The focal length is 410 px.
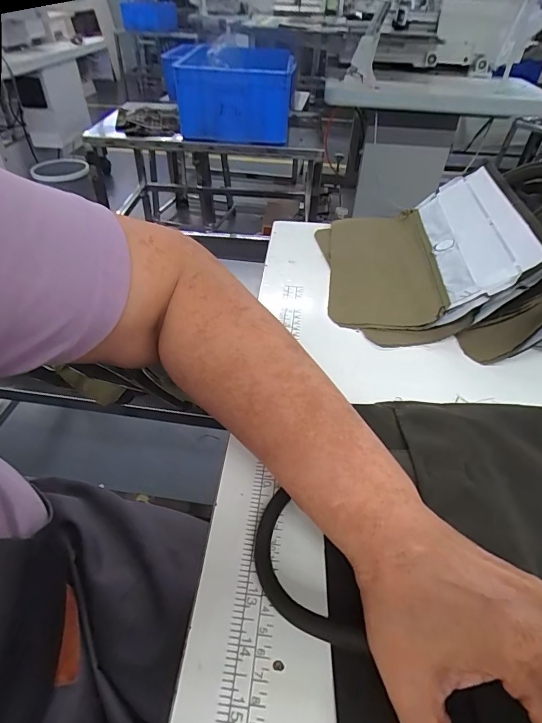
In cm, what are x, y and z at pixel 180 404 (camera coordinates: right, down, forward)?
(-14.8, 7.0, 67.9)

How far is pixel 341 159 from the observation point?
2.63 m

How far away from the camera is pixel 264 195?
7.023 feet

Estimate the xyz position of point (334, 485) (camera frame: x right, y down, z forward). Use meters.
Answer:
(0.034, 0.067, 0.224)

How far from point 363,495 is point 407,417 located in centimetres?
12.9

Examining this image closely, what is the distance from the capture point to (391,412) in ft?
1.12

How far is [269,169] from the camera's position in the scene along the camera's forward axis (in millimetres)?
2467

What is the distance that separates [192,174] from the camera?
2279 millimetres

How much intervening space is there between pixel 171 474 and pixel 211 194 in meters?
1.48

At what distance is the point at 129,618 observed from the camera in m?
0.33

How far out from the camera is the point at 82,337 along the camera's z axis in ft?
0.82

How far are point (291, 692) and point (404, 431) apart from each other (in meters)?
0.18

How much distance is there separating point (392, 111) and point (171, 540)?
160.6 centimetres

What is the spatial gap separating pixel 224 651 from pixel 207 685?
0.02 m

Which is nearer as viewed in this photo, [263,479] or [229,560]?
[229,560]

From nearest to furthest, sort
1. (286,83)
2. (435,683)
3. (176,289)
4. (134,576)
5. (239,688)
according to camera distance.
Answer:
(435,683)
(239,688)
(176,289)
(134,576)
(286,83)

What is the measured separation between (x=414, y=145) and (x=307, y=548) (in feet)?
5.62

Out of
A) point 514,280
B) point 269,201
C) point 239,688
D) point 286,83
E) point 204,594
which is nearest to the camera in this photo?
point 239,688

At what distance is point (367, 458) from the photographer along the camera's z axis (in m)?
0.23

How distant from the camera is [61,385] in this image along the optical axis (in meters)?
0.68

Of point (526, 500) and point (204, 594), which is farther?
point (526, 500)

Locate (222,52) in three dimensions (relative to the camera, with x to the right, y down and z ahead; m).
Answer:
(-0.175, -1.111, 1.493)
